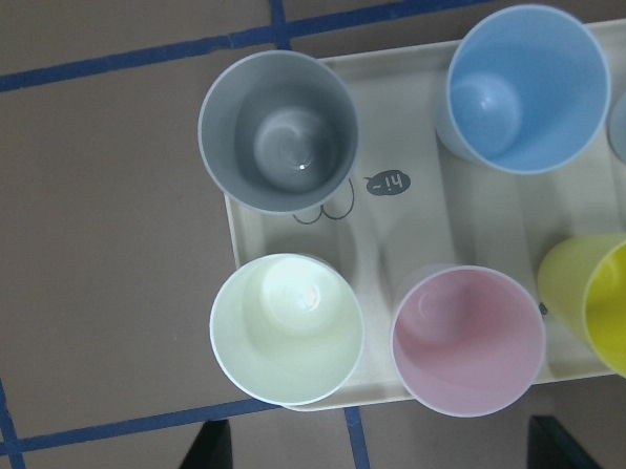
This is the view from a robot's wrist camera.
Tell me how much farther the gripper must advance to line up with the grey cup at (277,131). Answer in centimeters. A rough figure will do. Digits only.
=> 16
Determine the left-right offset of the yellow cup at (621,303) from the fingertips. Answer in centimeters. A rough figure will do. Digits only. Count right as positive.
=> 15
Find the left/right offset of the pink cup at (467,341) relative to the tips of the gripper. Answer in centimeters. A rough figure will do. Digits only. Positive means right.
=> 6
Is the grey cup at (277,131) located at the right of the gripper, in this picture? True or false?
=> false
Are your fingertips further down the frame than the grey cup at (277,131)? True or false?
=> true
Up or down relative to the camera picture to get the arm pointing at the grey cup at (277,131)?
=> up
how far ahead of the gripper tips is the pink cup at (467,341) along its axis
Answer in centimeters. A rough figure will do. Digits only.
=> 12
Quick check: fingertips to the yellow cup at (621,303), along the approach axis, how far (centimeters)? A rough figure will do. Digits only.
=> 13
